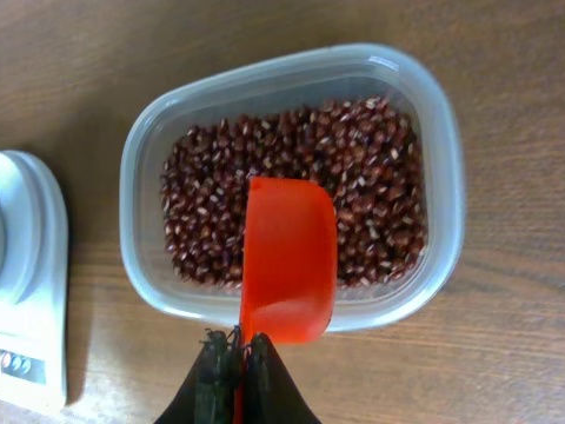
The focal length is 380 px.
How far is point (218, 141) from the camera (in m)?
0.210
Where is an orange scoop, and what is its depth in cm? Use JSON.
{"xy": [291, 230], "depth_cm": 10.4}
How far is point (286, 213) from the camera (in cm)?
10.7
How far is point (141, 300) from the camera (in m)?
0.291
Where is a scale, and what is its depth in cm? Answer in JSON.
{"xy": [6, 329], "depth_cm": 32.9}
